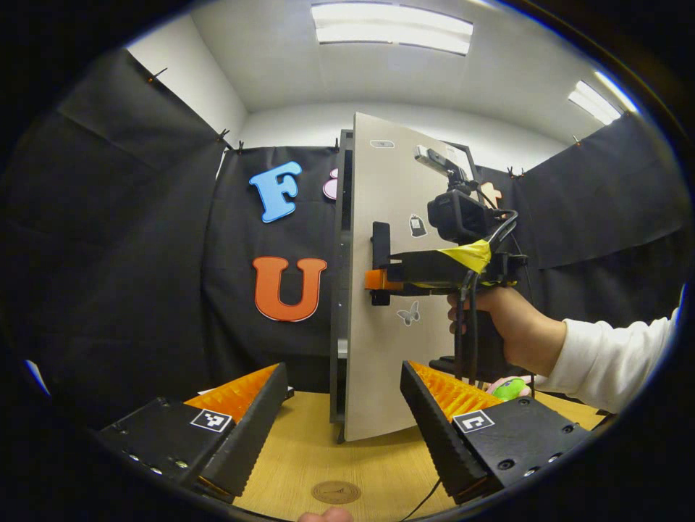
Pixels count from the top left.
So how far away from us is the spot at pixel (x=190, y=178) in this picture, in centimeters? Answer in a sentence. The estimated depth of the spot at pixel (x=190, y=178) from the camera is 78.8 cm.
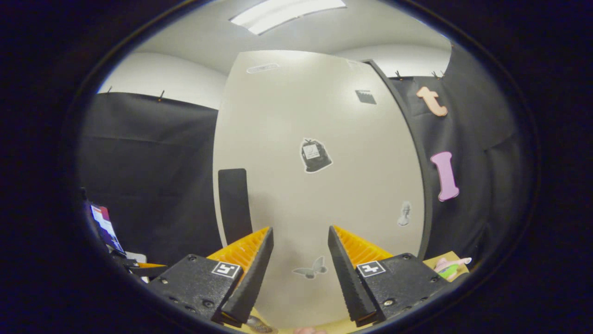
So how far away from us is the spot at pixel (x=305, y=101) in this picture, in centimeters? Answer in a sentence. The estimated depth of the spot at pixel (x=305, y=101) from the camera is 23.5 cm.
